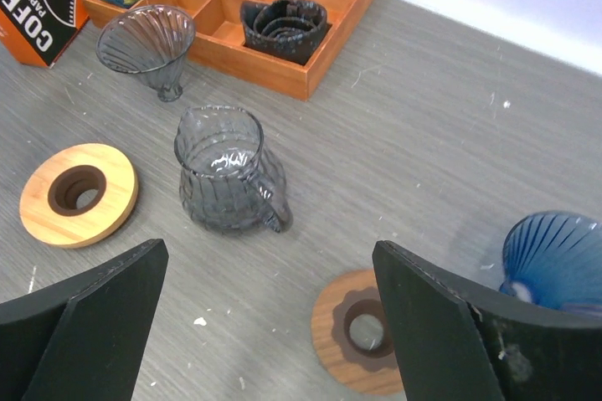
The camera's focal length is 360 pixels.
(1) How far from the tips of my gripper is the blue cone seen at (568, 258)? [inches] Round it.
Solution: 11 inches
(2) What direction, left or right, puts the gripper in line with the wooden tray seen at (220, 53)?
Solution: left
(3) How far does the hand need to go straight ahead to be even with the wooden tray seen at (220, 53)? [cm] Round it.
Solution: 34 centimetres
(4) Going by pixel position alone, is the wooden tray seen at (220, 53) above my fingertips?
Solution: yes
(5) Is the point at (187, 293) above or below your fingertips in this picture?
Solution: below
